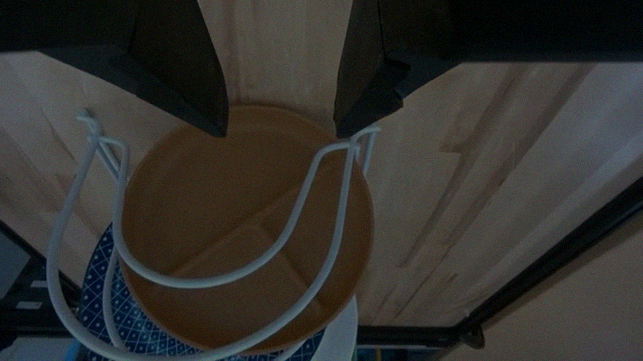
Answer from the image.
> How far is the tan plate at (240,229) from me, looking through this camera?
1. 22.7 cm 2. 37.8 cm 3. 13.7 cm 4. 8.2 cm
1. 22.7 cm
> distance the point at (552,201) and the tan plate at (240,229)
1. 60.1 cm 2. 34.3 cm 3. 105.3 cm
2. 34.3 cm
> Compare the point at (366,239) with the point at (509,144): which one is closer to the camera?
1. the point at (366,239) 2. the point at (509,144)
1. the point at (366,239)
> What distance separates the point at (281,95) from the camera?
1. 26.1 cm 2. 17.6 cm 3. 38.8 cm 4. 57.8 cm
1. 26.1 cm
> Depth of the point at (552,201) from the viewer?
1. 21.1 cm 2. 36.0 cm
2. 36.0 cm
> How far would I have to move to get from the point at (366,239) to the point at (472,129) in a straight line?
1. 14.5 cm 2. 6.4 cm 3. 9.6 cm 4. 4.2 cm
1. 14.5 cm
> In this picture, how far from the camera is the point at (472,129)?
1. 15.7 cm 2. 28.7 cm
2. 28.7 cm
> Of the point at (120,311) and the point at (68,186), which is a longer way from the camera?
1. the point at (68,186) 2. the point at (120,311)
1. the point at (68,186)
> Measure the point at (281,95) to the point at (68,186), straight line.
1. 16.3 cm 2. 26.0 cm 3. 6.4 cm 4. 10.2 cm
2. 26.0 cm
